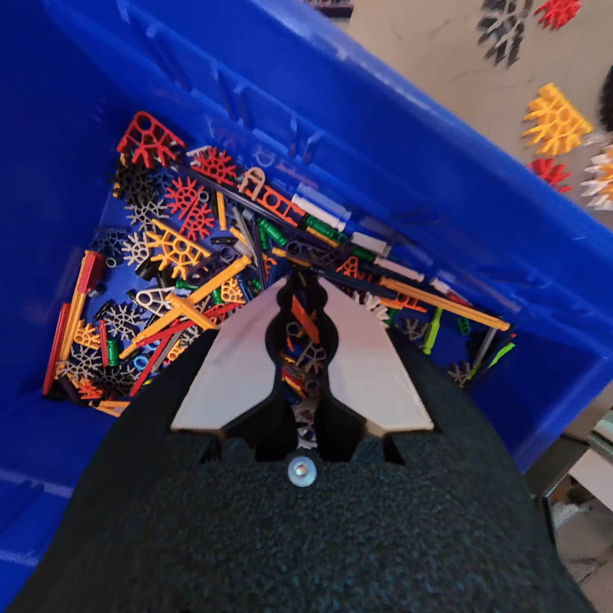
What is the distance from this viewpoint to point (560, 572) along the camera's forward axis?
4.2cm

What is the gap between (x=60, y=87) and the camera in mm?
95

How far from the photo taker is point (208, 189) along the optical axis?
140 mm

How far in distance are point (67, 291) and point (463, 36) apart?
0.253m

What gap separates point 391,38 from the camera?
0.130 meters

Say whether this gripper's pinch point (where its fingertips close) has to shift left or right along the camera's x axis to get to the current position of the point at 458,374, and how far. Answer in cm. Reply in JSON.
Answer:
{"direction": "right", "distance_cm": 10.7}

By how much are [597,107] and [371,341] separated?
0.197 metres

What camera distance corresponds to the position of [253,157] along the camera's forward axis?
0.119 metres

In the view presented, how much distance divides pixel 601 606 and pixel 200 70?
9.399 ft

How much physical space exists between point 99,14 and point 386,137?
0.087 metres

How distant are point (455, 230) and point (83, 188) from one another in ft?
0.540

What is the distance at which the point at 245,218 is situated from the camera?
14.2 centimetres

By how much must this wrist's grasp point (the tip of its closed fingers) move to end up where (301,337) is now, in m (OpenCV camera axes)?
(-0.004, 0.036, 0.016)

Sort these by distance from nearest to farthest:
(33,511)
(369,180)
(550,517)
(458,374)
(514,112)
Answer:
1. (369,180)
2. (33,511)
3. (514,112)
4. (458,374)
5. (550,517)

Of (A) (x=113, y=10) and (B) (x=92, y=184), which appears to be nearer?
(A) (x=113, y=10)

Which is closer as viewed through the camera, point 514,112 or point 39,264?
point 39,264

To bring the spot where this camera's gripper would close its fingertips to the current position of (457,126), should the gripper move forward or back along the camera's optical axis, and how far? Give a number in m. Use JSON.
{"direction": "back", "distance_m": 0.099}

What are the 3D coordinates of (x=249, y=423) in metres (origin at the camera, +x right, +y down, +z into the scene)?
(-0.015, 0.030, 0.066)

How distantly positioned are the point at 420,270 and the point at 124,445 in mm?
158

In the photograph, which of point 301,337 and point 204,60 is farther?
point 301,337

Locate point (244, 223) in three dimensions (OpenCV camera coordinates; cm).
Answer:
(-3.4, -4.5, 14.1)

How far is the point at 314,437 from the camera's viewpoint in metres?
0.185

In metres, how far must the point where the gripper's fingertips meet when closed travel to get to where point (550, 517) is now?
0.321

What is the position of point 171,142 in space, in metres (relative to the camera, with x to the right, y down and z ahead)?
(-0.068, -0.083, 0.131)

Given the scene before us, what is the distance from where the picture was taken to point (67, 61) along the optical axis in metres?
0.093

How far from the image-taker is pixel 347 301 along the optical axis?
11.1 cm

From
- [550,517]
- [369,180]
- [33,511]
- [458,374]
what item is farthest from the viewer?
[550,517]
